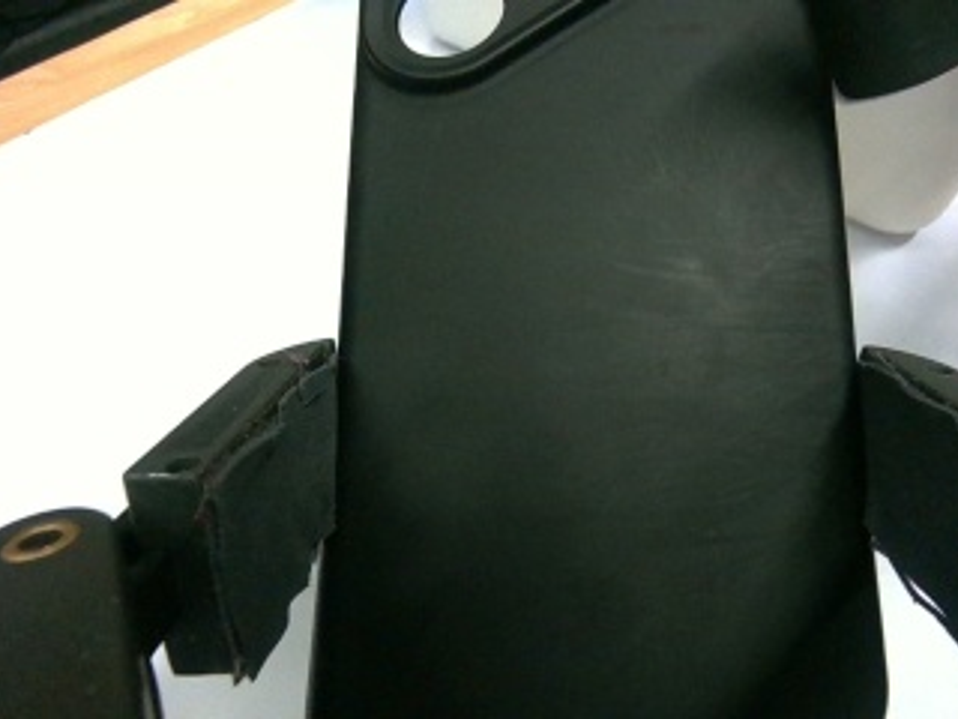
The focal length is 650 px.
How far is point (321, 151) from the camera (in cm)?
29.4
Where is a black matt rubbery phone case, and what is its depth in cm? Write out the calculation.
Location: (600, 555)
Opposite edges: (339, 359), (851, 359)
Span in pixels = 851 - 339 = 512 px
Actual span ≈ 6.7 cm
Depth = focal length * actual span / span in pixels = 650 * 6.7 / 512 = 8.5 cm
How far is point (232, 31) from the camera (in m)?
0.388
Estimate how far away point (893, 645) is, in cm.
17.4
